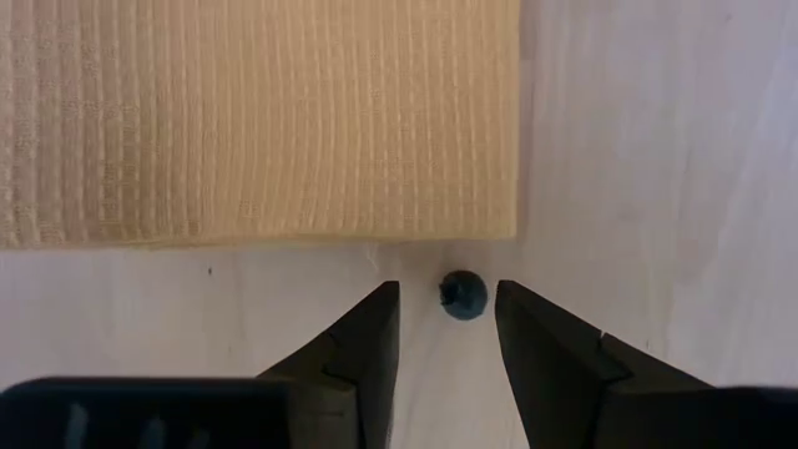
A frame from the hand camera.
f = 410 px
Q: Should the end effector go left or right so it's aligned with the tan cloth at x=217, y=120? Tell me briefly.
A: Left for the tan cloth at x=217, y=120.
Q: vertical gripper-frame offset to the tan cloth at x=217, y=120? No need to be exact. Tell me briefly.
A: Approximately 5 centimeters up.
